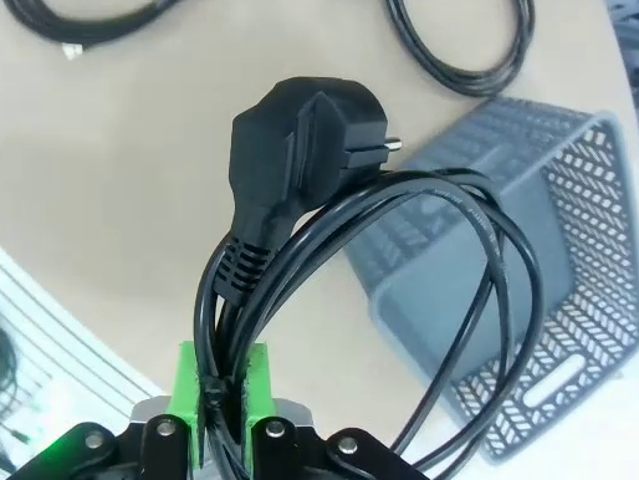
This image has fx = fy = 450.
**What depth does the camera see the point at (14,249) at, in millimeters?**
About 316 millimeters.

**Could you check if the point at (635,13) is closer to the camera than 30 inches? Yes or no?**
no

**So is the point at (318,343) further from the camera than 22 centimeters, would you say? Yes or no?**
yes

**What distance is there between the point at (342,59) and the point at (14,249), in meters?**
0.306 meters

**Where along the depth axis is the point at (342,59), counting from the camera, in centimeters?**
Around 32.7 centimeters.

